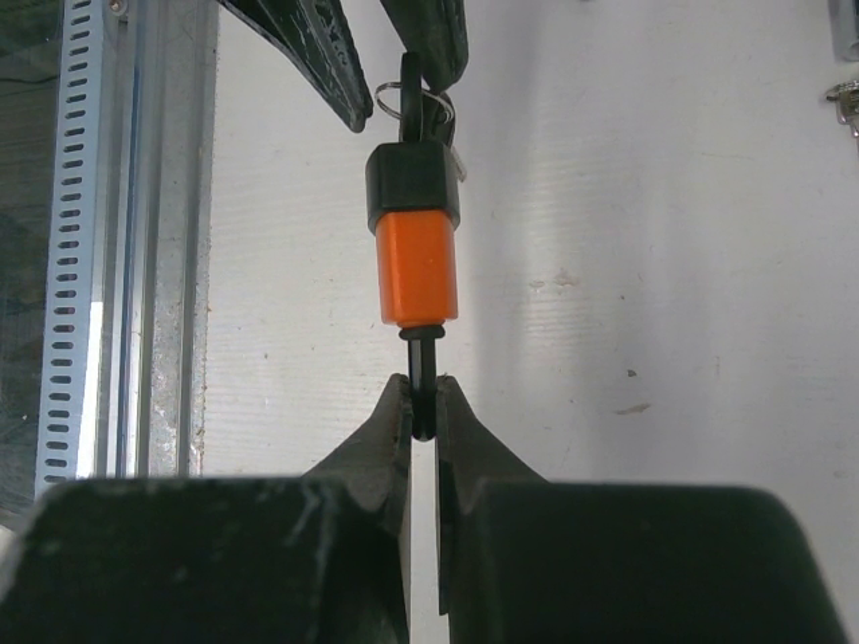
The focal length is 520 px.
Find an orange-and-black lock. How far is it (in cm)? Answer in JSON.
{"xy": [412, 191], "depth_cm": 11.9}
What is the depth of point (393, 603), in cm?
6.6
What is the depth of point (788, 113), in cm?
22.9
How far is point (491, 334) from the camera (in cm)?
25.8
